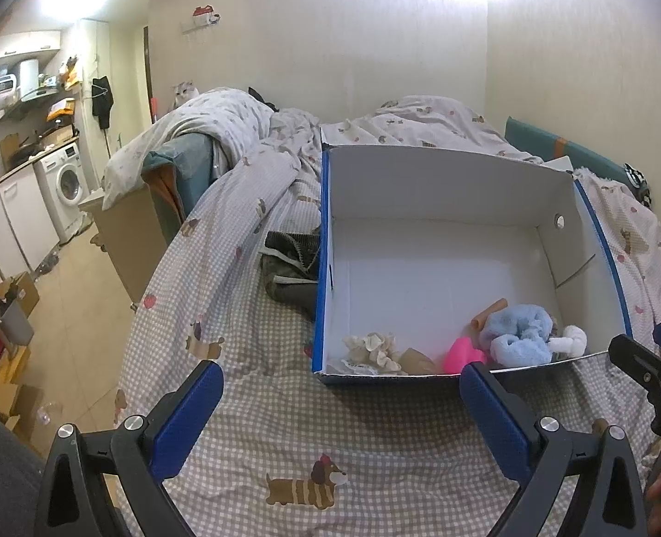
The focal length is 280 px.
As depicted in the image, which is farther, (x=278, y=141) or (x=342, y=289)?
(x=278, y=141)

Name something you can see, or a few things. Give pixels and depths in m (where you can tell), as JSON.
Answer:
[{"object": "washing machine", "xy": [65, 182]}, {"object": "tiled floor", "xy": [73, 315]}, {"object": "cat", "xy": [185, 91], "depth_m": 1.035}, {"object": "rumpled duvet", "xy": [224, 116]}, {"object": "cream frilly cloth", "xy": [375, 352], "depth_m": 0.260}, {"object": "dark garment", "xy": [294, 265], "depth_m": 0.393}]

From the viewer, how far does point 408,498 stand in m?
0.17

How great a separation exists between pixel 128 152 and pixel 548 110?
5.816ft

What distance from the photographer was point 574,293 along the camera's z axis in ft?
0.89

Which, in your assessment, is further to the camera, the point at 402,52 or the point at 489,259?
the point at 402,52

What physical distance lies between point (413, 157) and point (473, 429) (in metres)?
0.29

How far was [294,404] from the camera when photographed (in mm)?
258

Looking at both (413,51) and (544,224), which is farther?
(413,51)

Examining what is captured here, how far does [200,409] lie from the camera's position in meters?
0.08

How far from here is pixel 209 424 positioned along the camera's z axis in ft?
0.76

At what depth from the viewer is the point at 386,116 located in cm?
113.2

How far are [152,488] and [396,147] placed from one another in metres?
0.31

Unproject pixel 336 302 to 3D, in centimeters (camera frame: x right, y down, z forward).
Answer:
(0.7, 4.0, 32.8)

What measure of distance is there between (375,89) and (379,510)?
1.73m

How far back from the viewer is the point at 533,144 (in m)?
1.07

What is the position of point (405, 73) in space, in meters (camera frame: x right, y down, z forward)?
(0.421, -1.136, 1.324)

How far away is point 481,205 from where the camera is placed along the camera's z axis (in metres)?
0.34
